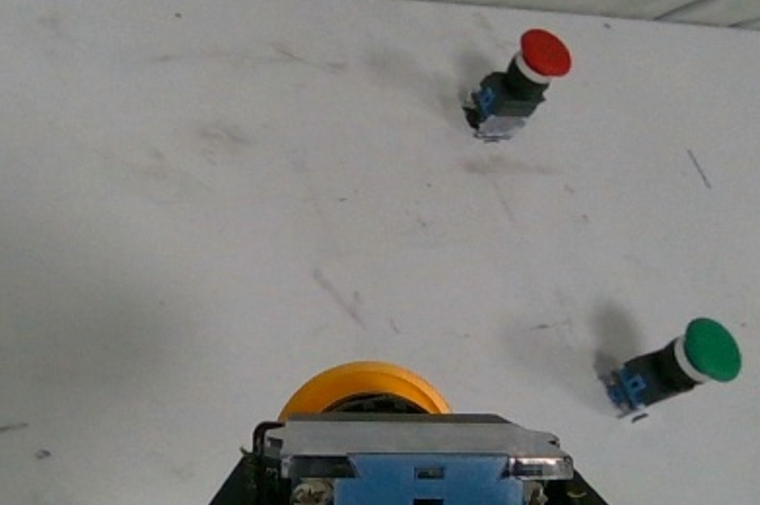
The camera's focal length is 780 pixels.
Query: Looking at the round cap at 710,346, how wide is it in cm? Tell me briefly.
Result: It measures about 3.7 cm.
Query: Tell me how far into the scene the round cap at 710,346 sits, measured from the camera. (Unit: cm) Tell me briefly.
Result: Estimated at 42.6 cm.
